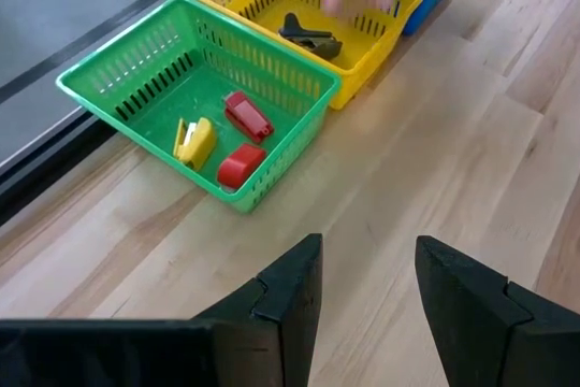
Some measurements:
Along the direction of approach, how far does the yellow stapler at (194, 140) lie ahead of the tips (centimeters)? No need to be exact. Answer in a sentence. Projected onto the approach axis, the distance from the fingertips to the yellow stapler at (194, 140) comes to 15 centimeters.
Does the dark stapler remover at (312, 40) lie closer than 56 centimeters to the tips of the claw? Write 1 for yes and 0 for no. 1
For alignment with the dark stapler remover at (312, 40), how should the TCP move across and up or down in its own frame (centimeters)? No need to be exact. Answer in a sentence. The alignment correction needed for the dark stapler remover at (312, 40) in gripper coordinates is 3 centimeters left and 8 centimeters up.
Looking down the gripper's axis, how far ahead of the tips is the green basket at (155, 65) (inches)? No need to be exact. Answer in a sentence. In the gripper's forward direction, the gap from the tips to the green basket at (155, 65) measures 7 inches.
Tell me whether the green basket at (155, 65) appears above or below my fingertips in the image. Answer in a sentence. The green basket at (155, 65) appears above the fingertips in the image.
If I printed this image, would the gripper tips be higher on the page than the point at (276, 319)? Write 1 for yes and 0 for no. 1.
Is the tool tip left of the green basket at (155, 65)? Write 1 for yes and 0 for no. 0
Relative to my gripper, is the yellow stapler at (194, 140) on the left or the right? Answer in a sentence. Compared with the jaws, the yellow stapler at (194, 140) is off to the left.
